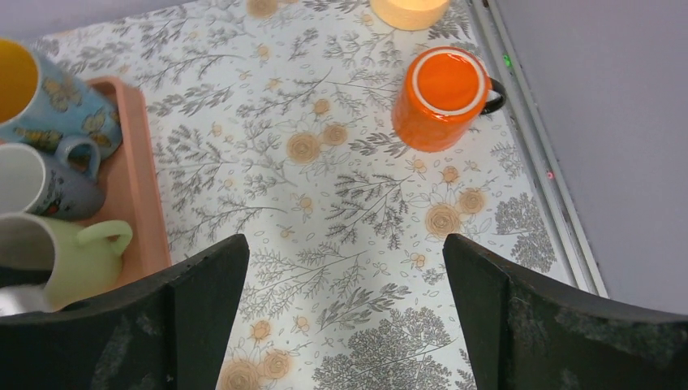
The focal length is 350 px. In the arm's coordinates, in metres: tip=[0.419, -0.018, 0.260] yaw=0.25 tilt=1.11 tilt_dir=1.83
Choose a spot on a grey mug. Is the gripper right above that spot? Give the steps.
Grey mug: pixel (40, 191)
Where the gripper would land: (354, 267)
Error right in the image ≈ -0.268 m
Error up in the image ≈ 0.060 m
Image right, in the arm's axes = (cos(yaw), sin(yaw)) = (cos(0.25), sin(0.25)) = (0.969, 0.247)
Image up, in the arm's axes = (-sin(yaw), cos(yaw)) = (-0.247, 0.969)
Move = error right × image right + error up × image up = -0.268 × (0.969, 0.247) + 0.060 × (-0.247, 0.969) = (-0.275, -0.008) m
New position = tip + move = (0.419, -0.018) + (-0.275, -0.008) = (0.144, -0.026) m
Distance to move = √((-0.275)² + (-0.008)²) = 0.275 m
Lined up (within 0.02 m)? 0.275 ≥ 0.02, so no
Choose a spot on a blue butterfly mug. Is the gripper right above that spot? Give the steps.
Blue butterfly mug: pixel (49, 106)
Where the gripper would land: (354, 267)
Error right in the image ≈ -0.261 m
Error up in the image ≈ 0.132 m
Image right, in the arm's axes = (cos(yaw), sin(yaw)) = (cos(0.25), sin(0.25)) = (0.969, 0.247)
Image up, in the arm's axes = (-sin(yaw), cos(yaw)) = (-0.247, 0.969)
Move = error right × image right + error up × image up = -0.261 × (0.969, 0.247) + 0.132 × (-0.247, 0.969) = (-0.286, 0.063) m
New position = tip + move = (0.419, -0.018) + (-0.286, 0.063) = (0.133, 0.045) m
Distance to move = √((-0.286)² + 0.063²) = 0.293 m
Lined up (within 0.02 m)? 0.293 ≥ 0.02, so no
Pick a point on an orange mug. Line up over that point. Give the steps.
Orange mug: pixel (442, 97)
Where the gripper would land: (354, 267)
Error right in the image ≈ 0.088 m
Error up in the image ≈ 0.155 m
Image right, in the arm's axes = (cos(yaw), sin(yaw)) = (cos(0.25), sin(0.25)) = (0.969, 0.247)
Image up, in the arm's axes = (-sin(yaw), cos(yaw)) = (-0.247, 0.969)
Move = error right × image right + error up × image up = 0.088 × (0.969, 0.247) + 0.155 × (-0.247, 0.969) = (0.047, 0.172) m
New position = tip + move = (0.419, -0.018) + (0.047, 0.172) = (0.466, 0.154) m
Distance to move = √(0.047² + 0.172²) = 0.178 m
Lined up before the move (within 0.02 m)? 0.178 ≥ 0.02, so no
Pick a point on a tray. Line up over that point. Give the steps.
Tray: pixel (138, 203)
Where the gripper would land: (354, 267)
Error right in the image ≈ -0.226 m
Error up in the image ≈ 0.065 m
Image right, in the arm's axes = (cos(yaw), sin(yaw)) = (cos(0.25), sin(0.25)) = (0.969, 0.247)
Image up, in the arm's axes = (-sin(yaw), cos(yaw)) = (-0.247, 0.969)
Move = error right × image right + error up × image up = -0.226 × (0.969, 0.247) + 0.065 × (-0.247, 0.969) = (-0.235, 0.007) m
New position = tip + move = (0.419, -0.018) + (-0.235, 0.007) = (0.184, -0.011) m
Distance to move = √((-0.235)² + 0.007²) = 0.235 m
Lined up before the move (within 0.02 m)? 0.235 ≥ 0.02, so no
